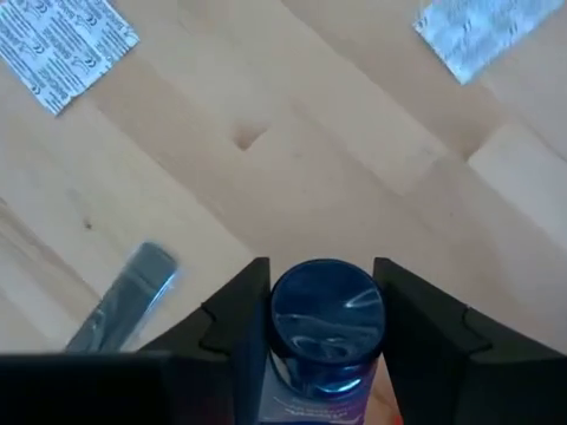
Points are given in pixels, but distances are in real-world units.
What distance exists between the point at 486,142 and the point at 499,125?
0.01 m

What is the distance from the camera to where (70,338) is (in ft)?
0.87

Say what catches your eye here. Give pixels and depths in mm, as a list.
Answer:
- dark tube (325, 318): 87 mm

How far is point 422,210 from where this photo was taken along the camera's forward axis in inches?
9.99

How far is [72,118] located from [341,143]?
7.49 inches

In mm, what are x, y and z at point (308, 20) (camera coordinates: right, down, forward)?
(18, -133, 264)

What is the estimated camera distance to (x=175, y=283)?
262mm

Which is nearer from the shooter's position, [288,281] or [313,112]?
[288,281]

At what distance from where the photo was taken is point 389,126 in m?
0.26

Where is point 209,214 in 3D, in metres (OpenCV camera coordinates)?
(-0.050, 0.001, 0.263)

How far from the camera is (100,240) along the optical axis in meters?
0.27

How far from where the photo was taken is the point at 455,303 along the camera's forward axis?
77 millimetres

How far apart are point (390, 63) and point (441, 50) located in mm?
35

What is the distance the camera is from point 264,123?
0.26m

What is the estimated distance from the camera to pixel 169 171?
0.27 meters

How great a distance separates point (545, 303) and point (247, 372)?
0.823 feet

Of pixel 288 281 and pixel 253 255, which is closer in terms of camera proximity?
pixel 288 281

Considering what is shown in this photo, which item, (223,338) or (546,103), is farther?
(546,103)
